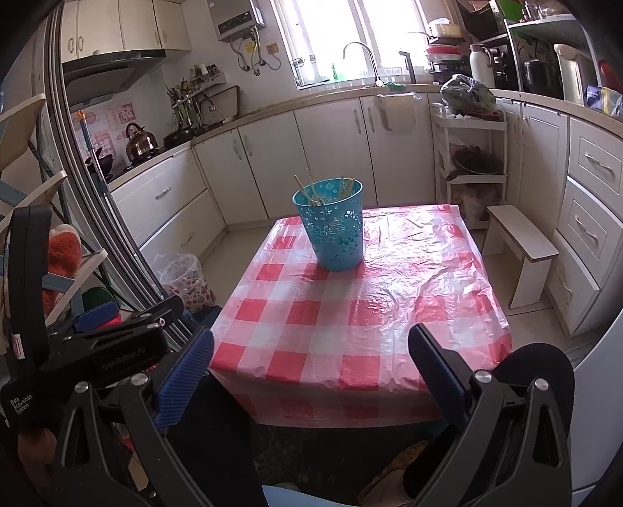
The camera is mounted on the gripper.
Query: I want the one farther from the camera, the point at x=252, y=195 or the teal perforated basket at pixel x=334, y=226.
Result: point at x=252, y=195
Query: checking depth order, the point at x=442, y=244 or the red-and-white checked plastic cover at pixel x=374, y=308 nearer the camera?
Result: red-and-white checked plastic cover at pixel x=374, y=308
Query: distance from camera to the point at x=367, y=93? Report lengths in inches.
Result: 39.5
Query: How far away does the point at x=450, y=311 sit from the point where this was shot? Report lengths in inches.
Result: 13.3
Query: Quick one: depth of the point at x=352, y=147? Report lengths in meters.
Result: 1.219
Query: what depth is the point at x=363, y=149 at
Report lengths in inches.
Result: 47.7
